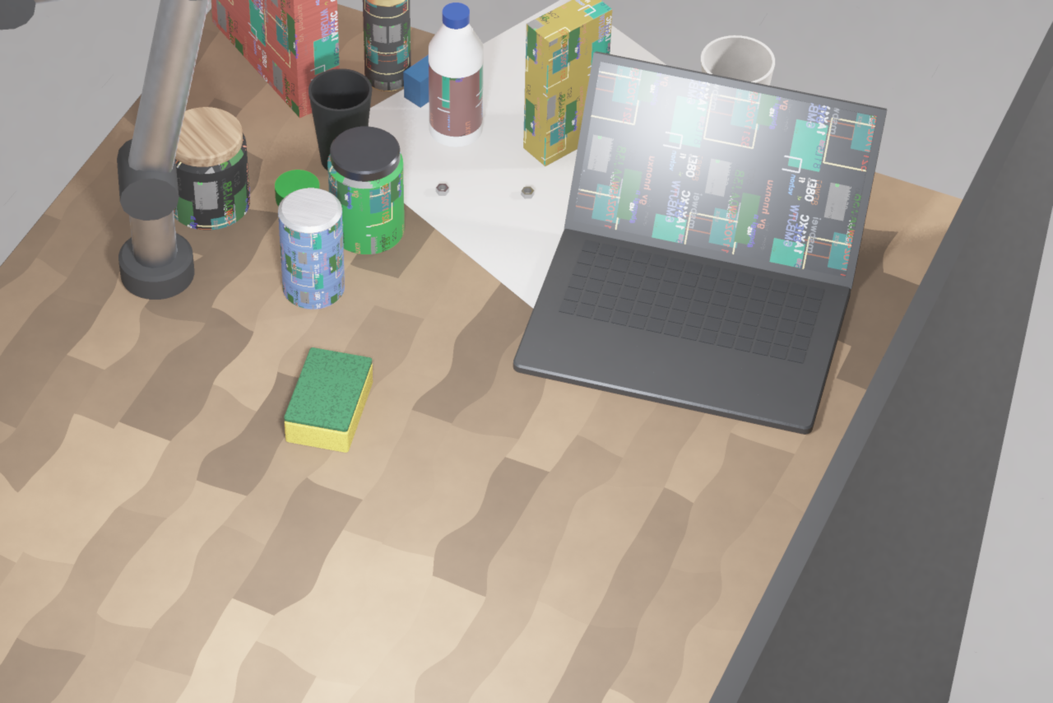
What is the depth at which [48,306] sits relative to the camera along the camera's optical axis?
3.073m

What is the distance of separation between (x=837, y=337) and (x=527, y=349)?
0.326 metres

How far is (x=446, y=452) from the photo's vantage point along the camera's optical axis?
9.659 feet

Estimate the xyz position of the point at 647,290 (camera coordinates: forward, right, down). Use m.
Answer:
(3.089, 0.128, -0.064)

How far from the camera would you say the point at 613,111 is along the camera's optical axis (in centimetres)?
311.2

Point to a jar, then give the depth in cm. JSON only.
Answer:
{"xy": [211, 169], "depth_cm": 308.8}

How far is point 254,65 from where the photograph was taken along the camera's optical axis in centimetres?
333.4

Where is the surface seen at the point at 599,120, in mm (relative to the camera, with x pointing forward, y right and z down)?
(3117, 78, -248)

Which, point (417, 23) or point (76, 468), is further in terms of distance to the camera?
point (417, 23)

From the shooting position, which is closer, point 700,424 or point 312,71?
point 700,424

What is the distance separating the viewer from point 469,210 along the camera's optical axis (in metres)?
3.185

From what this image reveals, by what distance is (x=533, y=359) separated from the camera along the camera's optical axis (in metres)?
3.018

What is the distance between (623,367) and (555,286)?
136 millimetres

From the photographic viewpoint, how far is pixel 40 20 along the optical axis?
4.745 meters

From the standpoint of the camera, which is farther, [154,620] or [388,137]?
[388,137]

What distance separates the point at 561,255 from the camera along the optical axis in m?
3.123

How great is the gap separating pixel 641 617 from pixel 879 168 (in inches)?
73.74

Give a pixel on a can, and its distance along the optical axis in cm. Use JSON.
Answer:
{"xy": [312, 249], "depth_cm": 300.6}

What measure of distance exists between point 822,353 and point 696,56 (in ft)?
5.746
